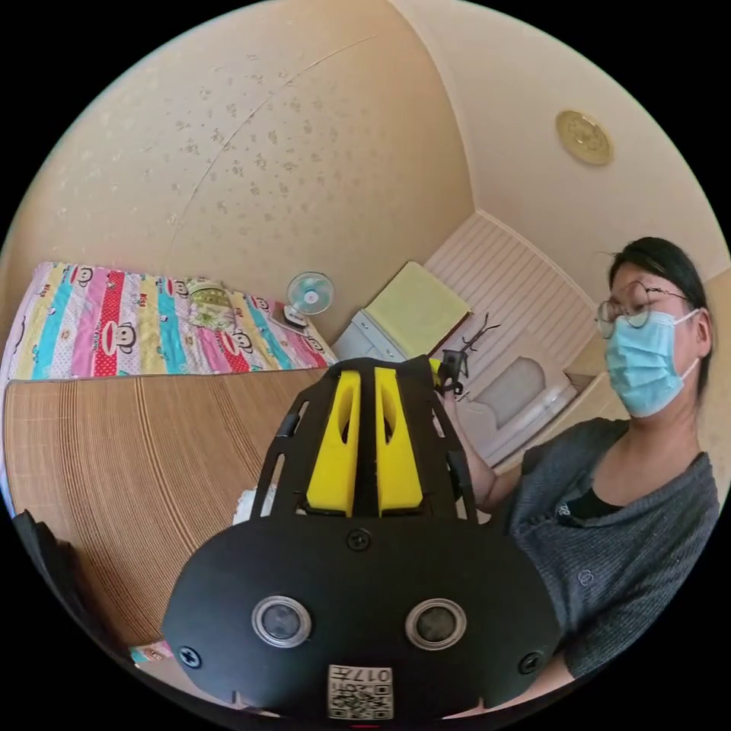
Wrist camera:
How far from the camera would you say the fan at (x=310, y=293) is, in mm?
=> approximately 1492 millimeters
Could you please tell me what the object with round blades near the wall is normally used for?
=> Moving air to cool people
The spot at (x=463, y=405) is less than 1200 millimeters from camera, true? Reply YES or NO.
=> NO
How much distance lies between the point at (x=476, y=339) and the fan at (x=310, y=293), point to point, in mm?
=> approximately 2031 millimeters
How far off is the point at (x=476, y=339) from whoever took this picture, in mm?
=> approximately 2480 millimeters
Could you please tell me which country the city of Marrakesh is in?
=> Morocco
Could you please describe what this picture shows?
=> A fisheye view shows a black and yellow gripper in front of a person wearing glasses and a face mask, in a room with a bed, a small fan and patterned wallpaper.
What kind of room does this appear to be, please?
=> A bedroom
